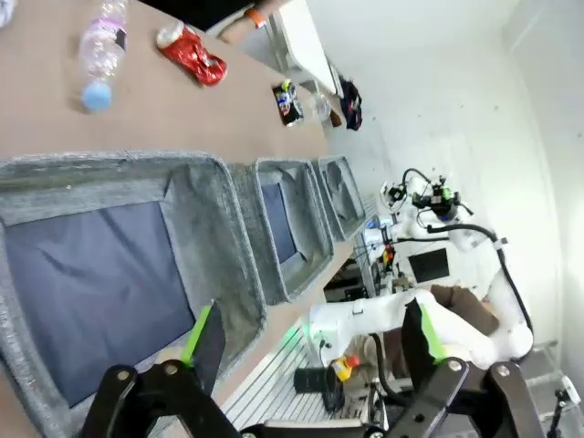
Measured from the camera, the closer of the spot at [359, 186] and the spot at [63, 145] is the spot at [63, 145].
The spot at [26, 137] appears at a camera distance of 23 cm.
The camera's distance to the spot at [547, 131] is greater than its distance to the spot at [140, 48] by 223 cm.
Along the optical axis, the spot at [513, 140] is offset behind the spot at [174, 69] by 255 cm.
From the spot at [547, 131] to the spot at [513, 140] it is 44 cm.
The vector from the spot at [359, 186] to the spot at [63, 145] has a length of 368 cm.
